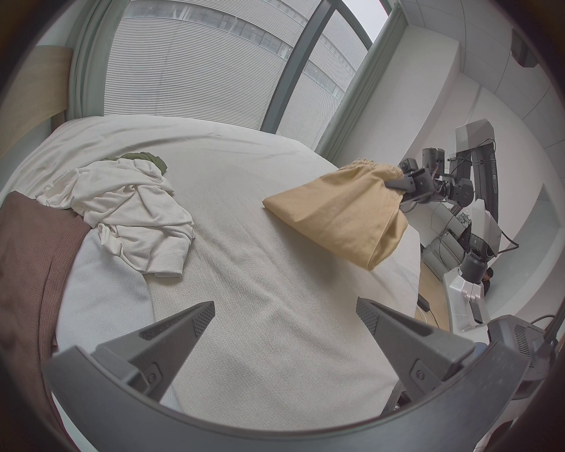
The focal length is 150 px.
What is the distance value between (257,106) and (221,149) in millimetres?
1021

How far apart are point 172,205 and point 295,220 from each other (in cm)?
20.6

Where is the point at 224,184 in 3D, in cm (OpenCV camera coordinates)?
(-13.9, -9.9, 34.5)

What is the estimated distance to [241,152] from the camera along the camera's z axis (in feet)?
1.783

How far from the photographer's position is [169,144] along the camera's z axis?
381 millimetres

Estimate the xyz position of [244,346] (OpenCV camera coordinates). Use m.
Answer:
(-0.042, 0.133, 0.138)

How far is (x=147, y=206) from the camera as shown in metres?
0.168

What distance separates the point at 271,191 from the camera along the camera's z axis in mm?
410

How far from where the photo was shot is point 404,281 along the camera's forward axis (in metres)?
0.356

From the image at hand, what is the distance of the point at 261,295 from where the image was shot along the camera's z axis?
194mm

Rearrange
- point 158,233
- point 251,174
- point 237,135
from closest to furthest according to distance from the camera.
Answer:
1. point 158,233
2. point 251,174
3. point 237,135

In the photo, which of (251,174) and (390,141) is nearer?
(251,174)

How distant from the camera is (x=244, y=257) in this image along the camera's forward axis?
0.755 feet

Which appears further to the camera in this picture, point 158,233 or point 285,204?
point 285,204

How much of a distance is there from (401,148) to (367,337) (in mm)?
2064

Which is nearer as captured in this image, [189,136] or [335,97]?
[189,136]

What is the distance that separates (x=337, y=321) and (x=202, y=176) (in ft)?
1.339

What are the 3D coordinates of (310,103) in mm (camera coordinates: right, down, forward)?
(285, -1254, 1287)

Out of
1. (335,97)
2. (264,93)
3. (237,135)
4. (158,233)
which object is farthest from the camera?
(335,97)

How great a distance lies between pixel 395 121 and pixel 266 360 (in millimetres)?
2288

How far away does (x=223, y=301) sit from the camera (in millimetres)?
169

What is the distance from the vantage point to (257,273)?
21.9 cm

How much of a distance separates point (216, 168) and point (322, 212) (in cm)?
31.3
